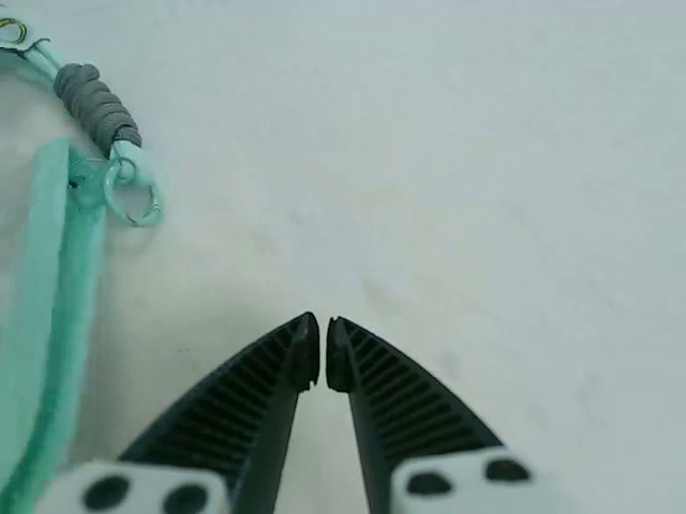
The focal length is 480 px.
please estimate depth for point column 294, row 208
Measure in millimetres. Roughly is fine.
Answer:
It's roughly 195 millimeters from the lens.
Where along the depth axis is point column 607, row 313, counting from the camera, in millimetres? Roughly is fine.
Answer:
Point column 607, row 313 sits about 184 millimeters away.
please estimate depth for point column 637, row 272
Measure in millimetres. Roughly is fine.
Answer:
Approximately 188 millimeters.
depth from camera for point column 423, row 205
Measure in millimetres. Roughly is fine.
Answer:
Around 195 millimeters.
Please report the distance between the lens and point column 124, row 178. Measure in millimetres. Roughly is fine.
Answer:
That's 188 millimeters.
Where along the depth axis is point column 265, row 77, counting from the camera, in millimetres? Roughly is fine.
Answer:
Somewhere near 207 millimeters.
